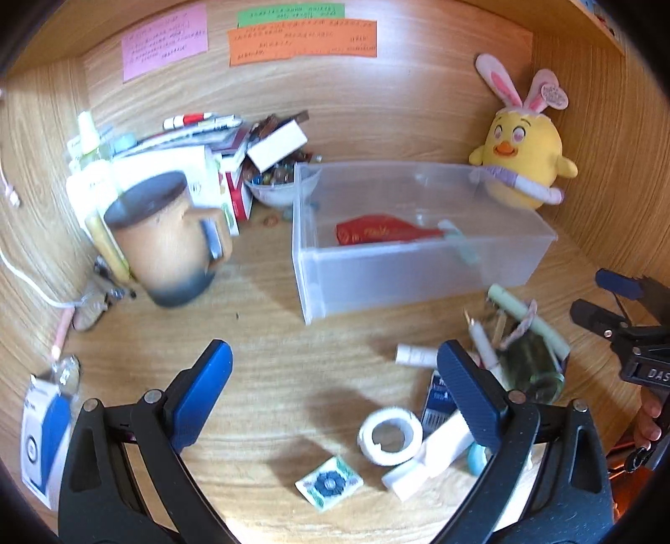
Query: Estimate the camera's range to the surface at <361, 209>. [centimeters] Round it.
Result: 33 centimeters
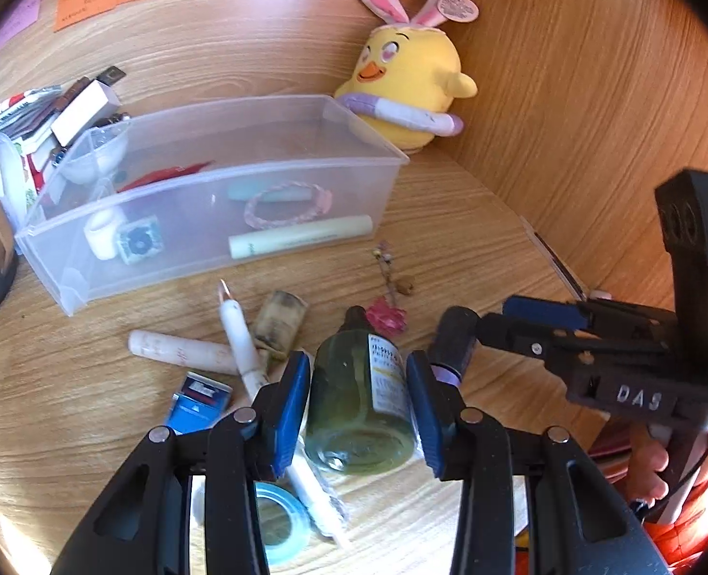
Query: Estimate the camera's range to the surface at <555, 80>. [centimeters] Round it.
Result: 20 centimeters
